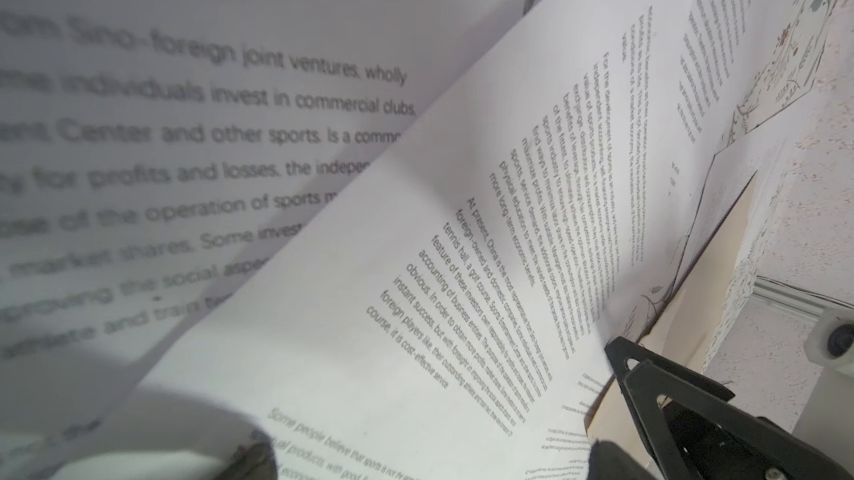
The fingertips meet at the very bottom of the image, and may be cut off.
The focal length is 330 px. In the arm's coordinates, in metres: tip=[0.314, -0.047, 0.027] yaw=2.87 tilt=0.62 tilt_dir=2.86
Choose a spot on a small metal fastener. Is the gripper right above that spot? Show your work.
Small metal fastener: at (776, 479)
Spot straight below the gripper: (389, 397)
Offset right in the picture ~ 0.136 m
Offset up in the picture ~ -0.051 m
Picture right, in the arm's axes = (cos(yaw), sin(yaw)) = (cos(2.87), sin(2.87)) = (-0.963, 0.268)
Picture up, in the arm's axes = (-sin(yaw), cos(yaw)) = (-0.268, -0.963)
Move = offset right * picture right + offset up * picture up = 0.136 * (-0.963, 0.268) + (-0.051) * (-0.268, -0.963) = (-0.117, 0.086) m
Goal = tip + move = (0.314, -0.047) + (-0.117, 0.086) = (0.197, 0.039) m
Length of the move = sqrt((-0.117)**2 + 0.086**2) = 0.145 m
Lined up (within 0.02 m)? 0.145 >= 0.02, so no
